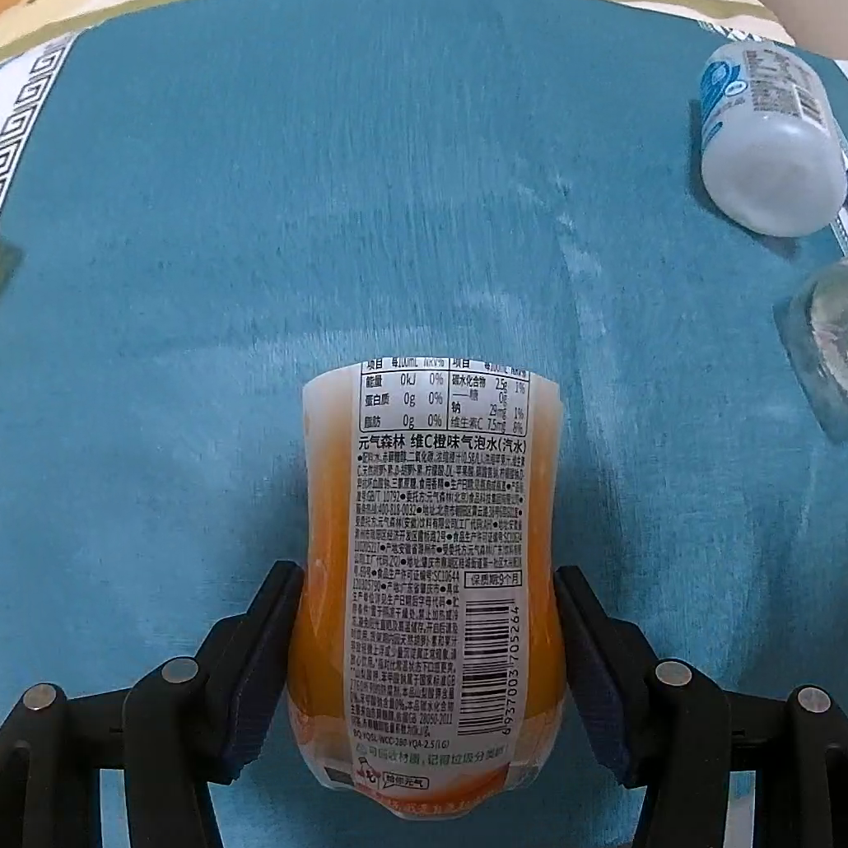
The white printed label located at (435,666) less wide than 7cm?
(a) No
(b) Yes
b
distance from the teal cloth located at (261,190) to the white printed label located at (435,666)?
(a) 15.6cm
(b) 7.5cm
a
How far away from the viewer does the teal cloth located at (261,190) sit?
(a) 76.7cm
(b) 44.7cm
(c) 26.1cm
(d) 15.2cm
d
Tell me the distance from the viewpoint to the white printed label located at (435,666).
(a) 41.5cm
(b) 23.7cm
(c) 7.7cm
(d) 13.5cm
c
